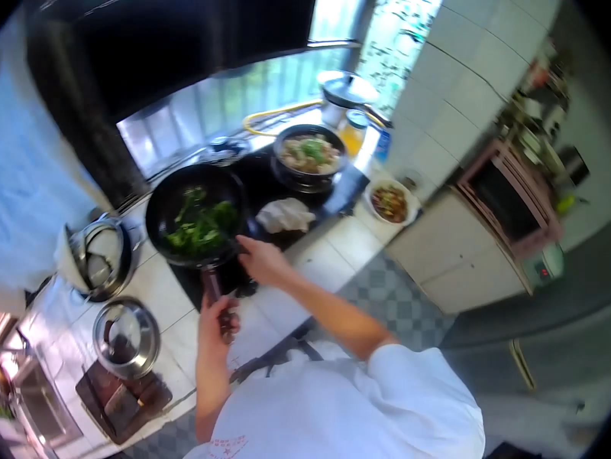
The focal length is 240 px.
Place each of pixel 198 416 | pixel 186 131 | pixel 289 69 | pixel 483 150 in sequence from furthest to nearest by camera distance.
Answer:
pixel 289 69
pixel 186 131
pixel 483 150
pixel 198 416

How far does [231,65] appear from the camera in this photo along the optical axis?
24.96 inches

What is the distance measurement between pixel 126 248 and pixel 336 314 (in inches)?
23.56

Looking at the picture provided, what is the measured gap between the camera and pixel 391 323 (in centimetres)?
136.6

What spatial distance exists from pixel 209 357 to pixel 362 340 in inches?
10.26

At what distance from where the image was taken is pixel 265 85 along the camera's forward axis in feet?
2.83

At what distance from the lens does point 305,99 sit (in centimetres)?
108.0

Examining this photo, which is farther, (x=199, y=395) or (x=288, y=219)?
(x=288, y=219)

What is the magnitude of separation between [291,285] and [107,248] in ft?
1.78

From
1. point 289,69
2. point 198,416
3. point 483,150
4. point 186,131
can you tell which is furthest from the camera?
point 289,69

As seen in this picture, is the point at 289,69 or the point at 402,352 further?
the point at 289,69

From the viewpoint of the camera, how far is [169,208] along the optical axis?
1.828ft

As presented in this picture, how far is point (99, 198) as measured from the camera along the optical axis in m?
0.52

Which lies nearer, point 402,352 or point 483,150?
point 402,352

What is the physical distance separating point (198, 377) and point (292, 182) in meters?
0.61

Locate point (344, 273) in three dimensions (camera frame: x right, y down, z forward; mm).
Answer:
(122, 136, 719)

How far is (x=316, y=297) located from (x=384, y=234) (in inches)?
18.59

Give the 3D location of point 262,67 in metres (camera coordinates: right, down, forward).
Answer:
(-0.166, -0.659, 0.782)

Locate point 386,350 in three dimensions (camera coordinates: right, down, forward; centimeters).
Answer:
(12.6, 18.3, 31.0)

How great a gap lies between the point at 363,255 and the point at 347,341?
39.4cm

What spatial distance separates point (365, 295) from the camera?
141.6cm

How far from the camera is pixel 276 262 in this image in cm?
39.0

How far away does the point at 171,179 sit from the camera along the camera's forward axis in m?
0.55
